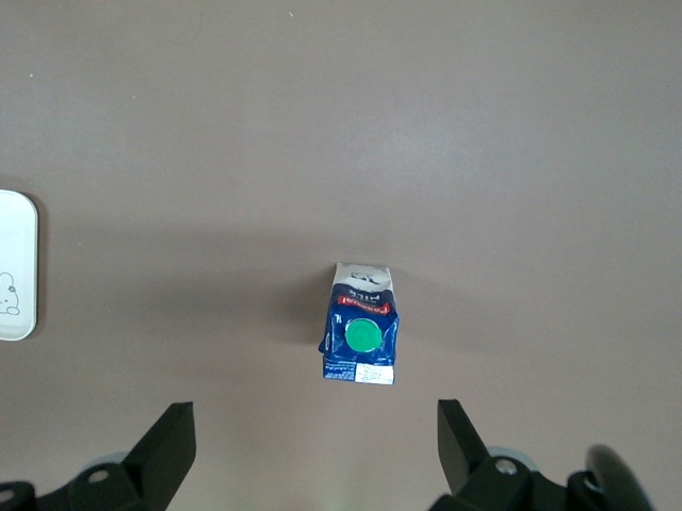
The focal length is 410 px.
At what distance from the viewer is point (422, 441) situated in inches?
25.13

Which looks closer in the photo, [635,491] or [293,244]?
[635,491]

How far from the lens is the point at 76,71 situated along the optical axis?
552 millimetres

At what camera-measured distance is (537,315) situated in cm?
60.3

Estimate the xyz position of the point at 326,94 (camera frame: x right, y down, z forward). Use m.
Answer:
(-0.023, -0.220, 0.554)

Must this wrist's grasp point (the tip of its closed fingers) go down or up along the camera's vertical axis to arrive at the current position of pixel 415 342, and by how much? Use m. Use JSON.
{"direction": "down", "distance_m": 0.066}

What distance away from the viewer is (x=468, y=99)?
55.3cm

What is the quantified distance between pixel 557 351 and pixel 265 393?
17.47 inches

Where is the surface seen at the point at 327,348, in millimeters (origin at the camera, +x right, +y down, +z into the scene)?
(-16, 91, 410)

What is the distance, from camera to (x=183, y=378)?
62.4 centimetres

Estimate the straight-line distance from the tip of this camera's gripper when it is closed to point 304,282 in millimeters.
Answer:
437

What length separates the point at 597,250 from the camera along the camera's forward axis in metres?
0.586

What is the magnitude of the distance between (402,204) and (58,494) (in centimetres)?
51.5

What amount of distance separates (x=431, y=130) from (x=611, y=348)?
42.1 centimetres

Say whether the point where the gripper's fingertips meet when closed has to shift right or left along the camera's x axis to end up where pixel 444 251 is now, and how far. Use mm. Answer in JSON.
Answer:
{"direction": "right", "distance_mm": 155}

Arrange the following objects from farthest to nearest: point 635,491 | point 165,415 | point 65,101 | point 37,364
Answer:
point 37,364, point 65,101, point 165,415, point 635,491

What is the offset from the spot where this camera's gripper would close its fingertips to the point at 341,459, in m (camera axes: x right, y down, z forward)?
(0.008, 0.258, 0.481)

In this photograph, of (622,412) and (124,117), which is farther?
(622,412)

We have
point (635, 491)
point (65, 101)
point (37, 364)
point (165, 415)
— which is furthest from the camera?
point (37, 364)

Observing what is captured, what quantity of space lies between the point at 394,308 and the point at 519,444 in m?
0.383

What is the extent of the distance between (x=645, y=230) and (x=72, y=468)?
942mm

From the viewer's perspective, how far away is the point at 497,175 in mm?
570

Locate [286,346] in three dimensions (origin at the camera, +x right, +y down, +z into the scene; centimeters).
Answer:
(-8.5, 13.3, 61.4)

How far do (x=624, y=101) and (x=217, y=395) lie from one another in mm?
715

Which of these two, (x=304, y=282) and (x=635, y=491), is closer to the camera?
(x=635, y=491)

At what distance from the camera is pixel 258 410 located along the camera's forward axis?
2.073 feet

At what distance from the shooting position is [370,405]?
2.063 ft
